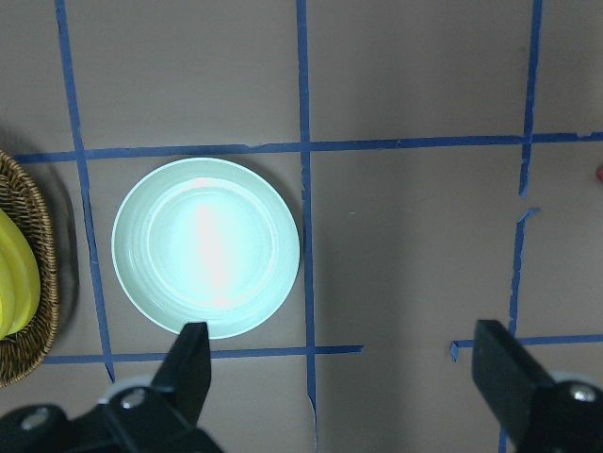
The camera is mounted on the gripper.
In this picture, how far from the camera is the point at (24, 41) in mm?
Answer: ~442 mm
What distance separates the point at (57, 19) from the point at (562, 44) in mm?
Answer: ~514 mm
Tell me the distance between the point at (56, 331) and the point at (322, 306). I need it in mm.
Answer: ~287 mm
